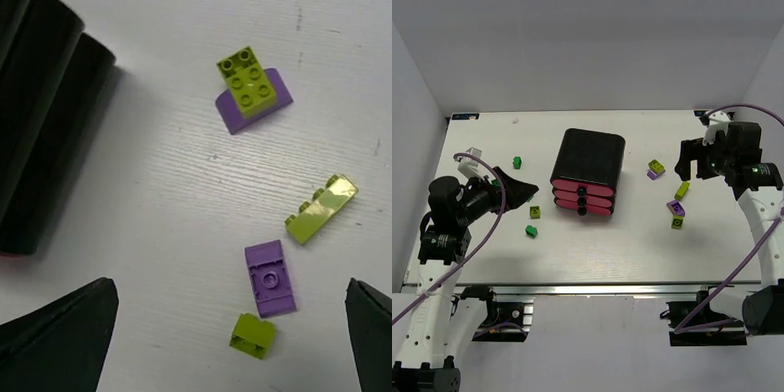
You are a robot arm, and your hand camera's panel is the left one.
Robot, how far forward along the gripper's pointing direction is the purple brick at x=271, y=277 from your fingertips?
124mm or so.
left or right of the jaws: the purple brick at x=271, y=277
Right.
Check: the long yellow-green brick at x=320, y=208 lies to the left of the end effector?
No
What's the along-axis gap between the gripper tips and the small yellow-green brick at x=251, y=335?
80mm.
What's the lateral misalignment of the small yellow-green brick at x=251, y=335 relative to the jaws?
From here, 8mm right.
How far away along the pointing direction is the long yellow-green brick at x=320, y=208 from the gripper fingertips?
Still 159mm.
